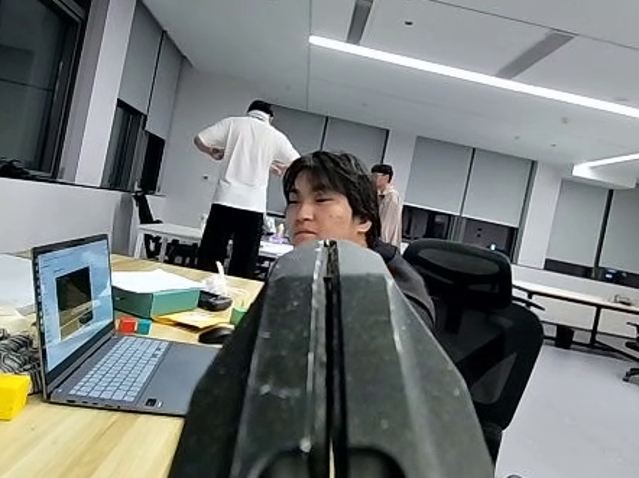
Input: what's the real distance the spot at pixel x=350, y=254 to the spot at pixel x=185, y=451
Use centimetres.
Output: 4
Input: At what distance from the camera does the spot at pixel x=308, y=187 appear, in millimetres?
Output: 1007
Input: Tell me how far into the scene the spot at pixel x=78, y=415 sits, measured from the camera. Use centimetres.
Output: 64
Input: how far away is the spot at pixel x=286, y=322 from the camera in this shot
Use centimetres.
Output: 7
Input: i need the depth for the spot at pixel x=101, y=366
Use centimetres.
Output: 81
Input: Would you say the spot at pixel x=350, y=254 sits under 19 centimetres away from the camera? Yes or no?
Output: yes
